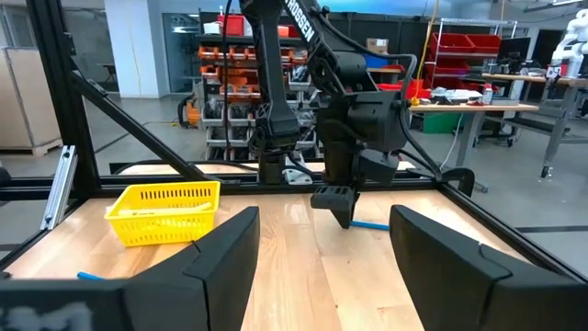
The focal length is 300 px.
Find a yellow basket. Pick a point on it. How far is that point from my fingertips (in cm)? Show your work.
Where the fingertips would meet: at (324, 216), depth: about 10.9 cm
Yellow basket: at (180, 226), depth: about 43.6 cm
Ahead = object depth - fingertip depth = 43.6 - 10.9 = 32.7 cm
Right of the fingertips: about -18.1 cm
Down from the fingertips: about 7.1 cm
Straight-line distance = sqrt(ahead^2 + right^2 + down^2) = sqrt(32.7^2 + (-18.1)^2 + 7.1^2) = 38.0 cm
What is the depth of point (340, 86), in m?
0.399
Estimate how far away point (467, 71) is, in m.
3.989
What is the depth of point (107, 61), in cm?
480.2
